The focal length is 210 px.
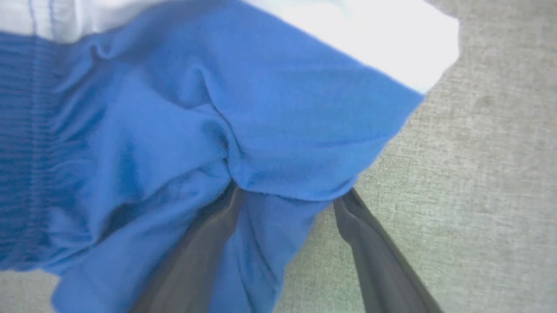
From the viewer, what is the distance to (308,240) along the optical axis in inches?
3.78

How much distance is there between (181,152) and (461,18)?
0.413 ft

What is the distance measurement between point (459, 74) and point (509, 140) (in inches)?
1.37

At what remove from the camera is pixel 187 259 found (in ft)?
0.20

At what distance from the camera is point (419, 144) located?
89 mm

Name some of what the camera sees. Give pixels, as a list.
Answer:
- blue cloth (173, 130)

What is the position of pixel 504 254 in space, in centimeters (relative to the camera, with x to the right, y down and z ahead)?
(9.8, 4.3, 8.8)

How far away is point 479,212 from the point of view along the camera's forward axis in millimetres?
88

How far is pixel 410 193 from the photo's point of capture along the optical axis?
0.09 m

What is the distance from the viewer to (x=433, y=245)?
0.298 feet

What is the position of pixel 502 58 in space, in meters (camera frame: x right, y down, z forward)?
(0.094, -0.041, 0.085)

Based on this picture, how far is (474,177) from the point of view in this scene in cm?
8.8

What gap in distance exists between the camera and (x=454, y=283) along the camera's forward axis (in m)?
0.09

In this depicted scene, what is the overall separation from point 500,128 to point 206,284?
128mm
